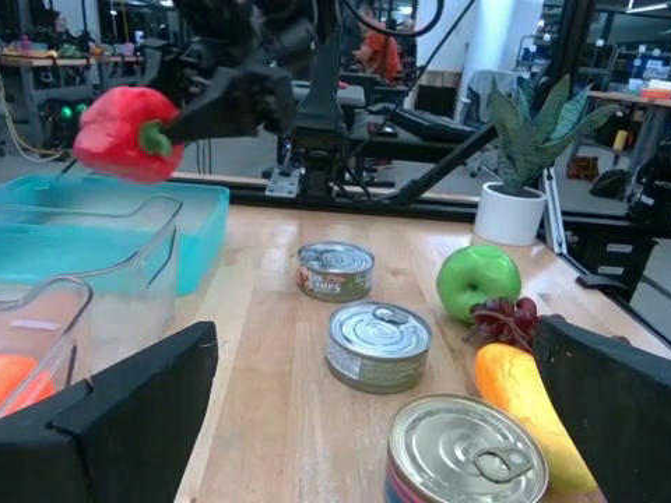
Is the surface at x=590, y=372 located more distant from the camera compared to the surface at x=531, y=120? Nope.
Which of these two is further from the camera: the surface at x=453, y=137, the surface at x=401, y=447? surface at x=453, y=137
is the camera less than 40 cm away from the surface at x=35, y=315 Yep.
What's the distance to the surface at x=429, y=228 from the camera position (centimeters)? Just the number. 73.9
What's the z-distance of the surface at x=420, y=245 from the camera (centimeters)? Just the number. 66.8
dist the surface at x=590, y=372 to the surface at x=453, y=137 (centimeters)? Just the number. 112.9
